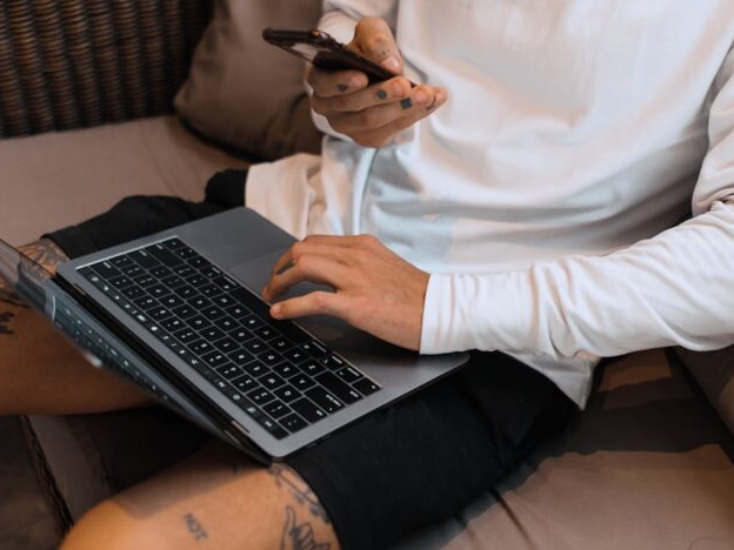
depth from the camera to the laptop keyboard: 1.3 m
